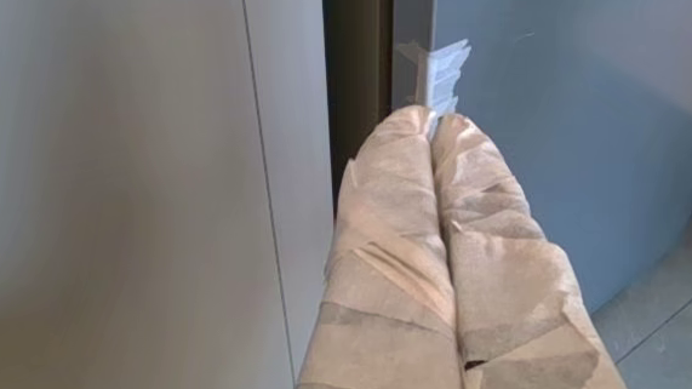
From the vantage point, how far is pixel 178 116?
0.586 meters

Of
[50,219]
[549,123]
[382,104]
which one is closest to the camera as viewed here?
[50,219]

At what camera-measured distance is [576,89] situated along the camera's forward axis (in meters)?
0.772

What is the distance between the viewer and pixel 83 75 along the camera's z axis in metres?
0.513

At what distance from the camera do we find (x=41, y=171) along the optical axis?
21.12 inches

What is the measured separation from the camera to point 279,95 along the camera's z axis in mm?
641

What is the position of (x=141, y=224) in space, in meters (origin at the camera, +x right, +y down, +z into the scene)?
(-0.161, 0.023, 0.626)

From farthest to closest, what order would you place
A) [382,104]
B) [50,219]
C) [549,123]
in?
[549,123] → [382,104] → [50,219]

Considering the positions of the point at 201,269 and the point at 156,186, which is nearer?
the point at 156,186

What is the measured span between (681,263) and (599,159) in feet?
1.760

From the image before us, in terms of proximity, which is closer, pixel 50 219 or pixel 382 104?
pixel 50 219

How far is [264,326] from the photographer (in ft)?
2.706

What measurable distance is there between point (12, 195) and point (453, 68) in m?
0.331

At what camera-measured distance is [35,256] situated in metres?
0.577

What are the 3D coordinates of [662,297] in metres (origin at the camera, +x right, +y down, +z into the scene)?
(0.505, 0.165, 1.294)

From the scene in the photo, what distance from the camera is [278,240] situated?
0.756 m

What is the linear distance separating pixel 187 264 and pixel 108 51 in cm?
23.1

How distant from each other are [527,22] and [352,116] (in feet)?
0.569

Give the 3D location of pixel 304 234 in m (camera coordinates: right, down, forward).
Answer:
(-0.043, 0.037, 0.777)

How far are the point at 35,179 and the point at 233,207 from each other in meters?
0.186

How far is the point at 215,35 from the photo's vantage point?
22.22 inches

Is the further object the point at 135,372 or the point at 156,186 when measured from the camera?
the point at 135,372

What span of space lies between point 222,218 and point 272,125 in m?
0.092
